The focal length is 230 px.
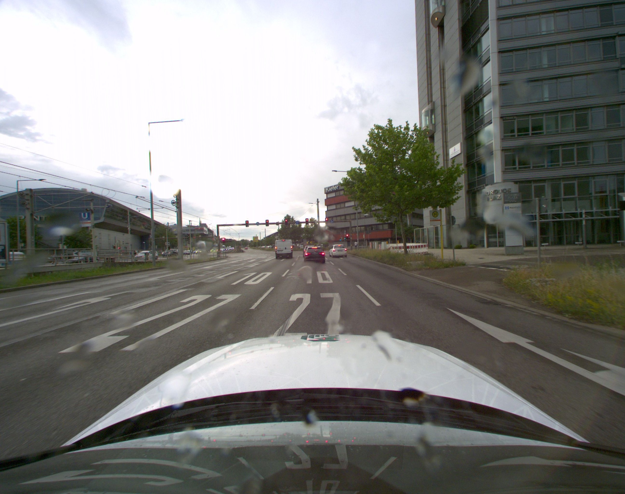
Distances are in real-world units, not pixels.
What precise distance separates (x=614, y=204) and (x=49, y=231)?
4156 inches

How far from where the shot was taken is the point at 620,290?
15.3 feet

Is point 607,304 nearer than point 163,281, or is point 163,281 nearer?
point 607,304

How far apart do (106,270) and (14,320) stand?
429 inches

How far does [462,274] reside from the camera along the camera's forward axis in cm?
1018

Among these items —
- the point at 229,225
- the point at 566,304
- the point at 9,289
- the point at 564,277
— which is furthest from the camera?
the point at 229,225

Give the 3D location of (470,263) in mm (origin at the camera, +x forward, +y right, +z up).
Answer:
(13864, 9076, -1044)

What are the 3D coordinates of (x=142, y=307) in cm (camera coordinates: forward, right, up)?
(596, -445, -157)

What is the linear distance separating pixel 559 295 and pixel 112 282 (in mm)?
15426

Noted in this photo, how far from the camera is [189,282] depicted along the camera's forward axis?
10078 mm

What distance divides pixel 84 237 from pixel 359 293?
243 feet

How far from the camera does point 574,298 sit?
15.7ft

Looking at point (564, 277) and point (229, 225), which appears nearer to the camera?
point (564, 277)

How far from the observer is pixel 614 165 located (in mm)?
23512

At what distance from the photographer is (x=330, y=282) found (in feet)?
31.1

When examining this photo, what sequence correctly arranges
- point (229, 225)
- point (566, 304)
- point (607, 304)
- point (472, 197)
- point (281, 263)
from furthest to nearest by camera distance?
1. point (229, 225)
2. point (472, 197)
3. point (281, 263)
4. point (566, 304)
5. point (607, 304)

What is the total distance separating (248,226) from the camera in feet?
125

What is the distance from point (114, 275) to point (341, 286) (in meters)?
13.3

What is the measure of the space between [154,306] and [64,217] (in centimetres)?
7992

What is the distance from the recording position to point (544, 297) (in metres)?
5.63

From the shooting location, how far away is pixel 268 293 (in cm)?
750

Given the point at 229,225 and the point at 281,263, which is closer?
the point at 281,263

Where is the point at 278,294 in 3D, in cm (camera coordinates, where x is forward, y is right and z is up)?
(759, -126, -156)
